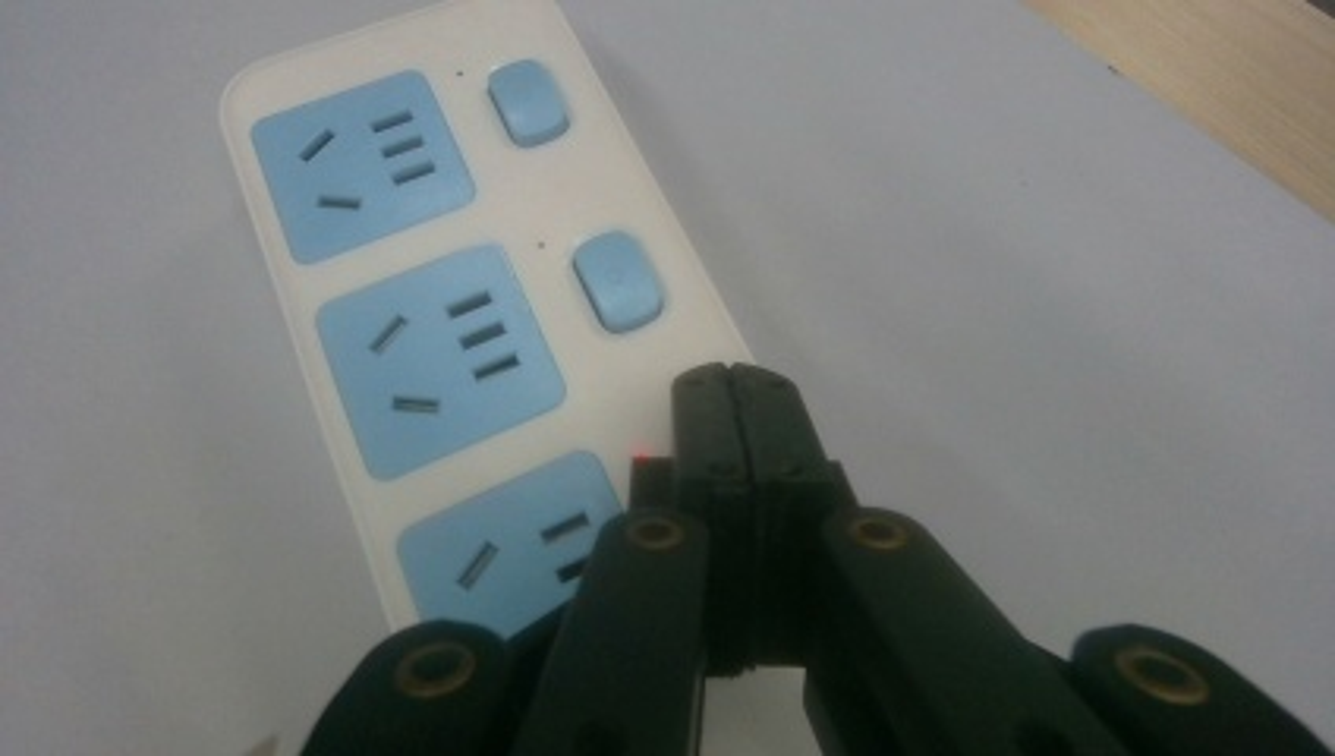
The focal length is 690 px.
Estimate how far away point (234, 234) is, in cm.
15.4
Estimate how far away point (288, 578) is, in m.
0.132
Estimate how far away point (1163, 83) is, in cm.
20.6
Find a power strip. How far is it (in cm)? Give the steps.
Pixel: (502, 307)
Opposite edges: (307, 376), (687, 242)
Apparent size = sqrt((687 - 307)^2 + (376 - 242)^2) = 403 px
Physical size ≈ 7.0 cm
Distance = focal length * physical size / apparent size = 690 * 7.0 / 403 = 12.0 cm
